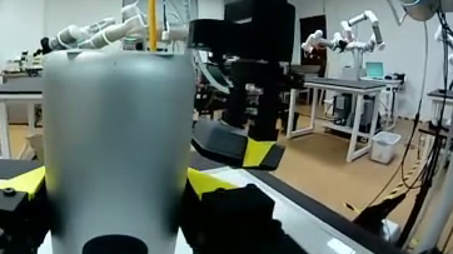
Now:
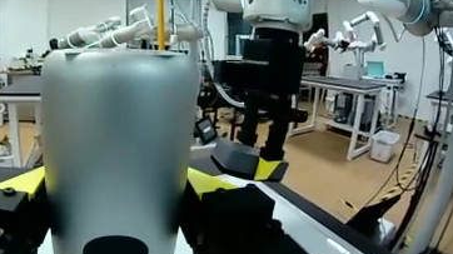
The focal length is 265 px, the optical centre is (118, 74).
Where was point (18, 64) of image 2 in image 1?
[13, 67]
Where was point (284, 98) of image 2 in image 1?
[275, 63]
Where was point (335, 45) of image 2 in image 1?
[334, 46]
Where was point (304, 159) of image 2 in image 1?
[303, 162]
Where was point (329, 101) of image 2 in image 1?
[328, 104]
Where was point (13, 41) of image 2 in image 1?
[8, 44]
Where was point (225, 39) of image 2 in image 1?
hidden
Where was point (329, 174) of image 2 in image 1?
[329, 176]
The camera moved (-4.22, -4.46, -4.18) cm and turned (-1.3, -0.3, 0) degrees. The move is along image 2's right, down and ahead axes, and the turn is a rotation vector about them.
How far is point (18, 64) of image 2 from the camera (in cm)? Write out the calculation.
In image 1: (13, 67)
Lens distortion: too large to triangulate
Estimated depth ≈ 399.8 cm
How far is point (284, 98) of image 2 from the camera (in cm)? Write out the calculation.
In image 1: (275, 63)
Lens distortion: too large to triangulate
Estimated depth ≈ 26.8 cm
